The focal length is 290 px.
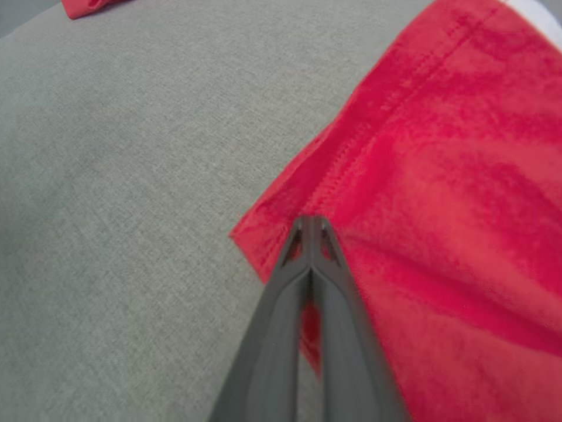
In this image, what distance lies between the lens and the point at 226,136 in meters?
0.17

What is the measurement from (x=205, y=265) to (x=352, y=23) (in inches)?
8.43

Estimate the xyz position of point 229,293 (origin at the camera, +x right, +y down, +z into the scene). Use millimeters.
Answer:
(-22, 35, 127)

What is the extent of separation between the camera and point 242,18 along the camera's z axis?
0.25 metres

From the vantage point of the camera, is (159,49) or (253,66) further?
(159,49)

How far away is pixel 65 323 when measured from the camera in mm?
142

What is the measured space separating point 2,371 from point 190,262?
0.10m

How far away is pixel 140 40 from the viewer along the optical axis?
0.833ft

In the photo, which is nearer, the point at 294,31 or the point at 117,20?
the point at 294,31

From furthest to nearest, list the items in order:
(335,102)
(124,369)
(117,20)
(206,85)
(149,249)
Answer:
(117,20) > (206,85) > (335,102) > (149,249) > (124,369)

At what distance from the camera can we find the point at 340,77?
183mm

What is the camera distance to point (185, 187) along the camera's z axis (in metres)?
0.16

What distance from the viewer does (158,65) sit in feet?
0.74

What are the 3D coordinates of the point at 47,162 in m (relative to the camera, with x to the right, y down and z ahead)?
(-0.148, -0.031, 0.196)

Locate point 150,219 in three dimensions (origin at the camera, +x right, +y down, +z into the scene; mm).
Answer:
(-66, 4, 154)

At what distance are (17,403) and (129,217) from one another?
0.311 ft

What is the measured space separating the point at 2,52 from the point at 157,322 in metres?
0.37

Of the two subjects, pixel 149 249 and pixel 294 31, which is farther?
pixel 294 31

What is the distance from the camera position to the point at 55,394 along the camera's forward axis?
130 millimetres

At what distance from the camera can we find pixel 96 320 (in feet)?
0.45

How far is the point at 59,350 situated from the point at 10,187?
0.12 meters

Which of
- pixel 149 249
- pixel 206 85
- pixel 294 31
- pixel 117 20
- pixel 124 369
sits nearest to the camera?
pixel 124 369
